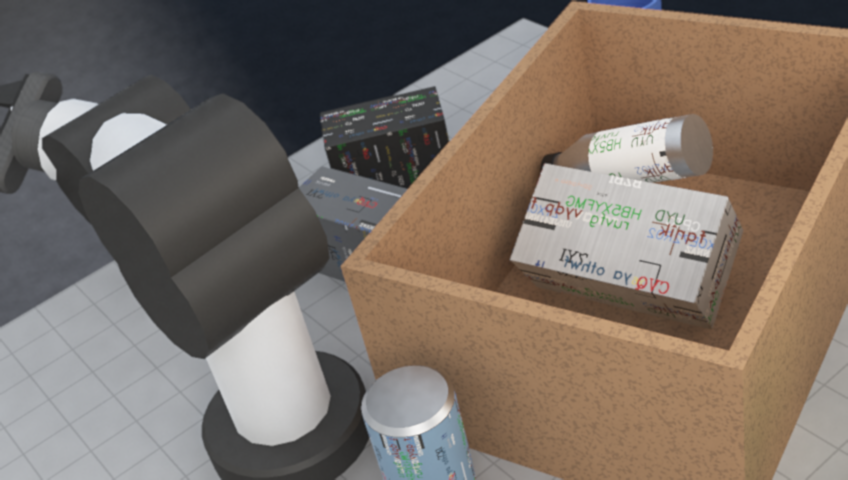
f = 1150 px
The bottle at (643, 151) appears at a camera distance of 96 centimeters.
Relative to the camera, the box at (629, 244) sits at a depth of 93 centimeters.
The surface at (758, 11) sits 289 centimeters from the camera.
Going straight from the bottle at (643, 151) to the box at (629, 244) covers 8 centimeters.
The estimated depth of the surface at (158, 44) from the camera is 338 centimeters.
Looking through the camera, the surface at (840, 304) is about 92 centimeters away.
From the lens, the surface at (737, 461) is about 75 centimeters away.
